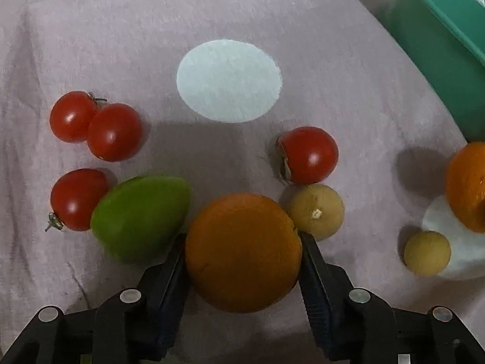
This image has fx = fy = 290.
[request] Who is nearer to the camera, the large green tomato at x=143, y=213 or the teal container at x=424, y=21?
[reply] large green tomato
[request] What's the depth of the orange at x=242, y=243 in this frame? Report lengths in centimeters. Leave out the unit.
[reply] 9.0
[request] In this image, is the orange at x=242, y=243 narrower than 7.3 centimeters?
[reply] Yes.
